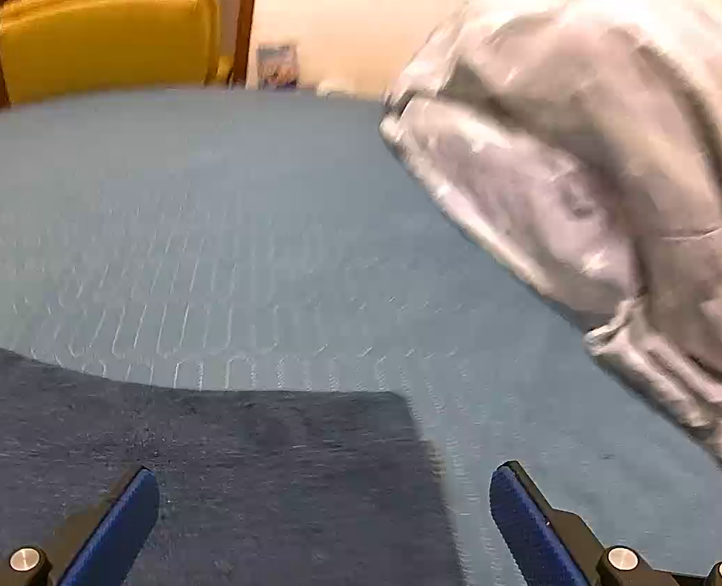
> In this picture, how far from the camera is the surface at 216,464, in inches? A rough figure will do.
7 in.
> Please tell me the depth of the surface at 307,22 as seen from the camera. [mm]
2006 mm.
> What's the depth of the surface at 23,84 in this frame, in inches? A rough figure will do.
44 in.
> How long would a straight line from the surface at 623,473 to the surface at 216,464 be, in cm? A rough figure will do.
29 cm.
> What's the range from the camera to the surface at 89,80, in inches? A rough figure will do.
49 in.
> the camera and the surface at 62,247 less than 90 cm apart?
Yes.
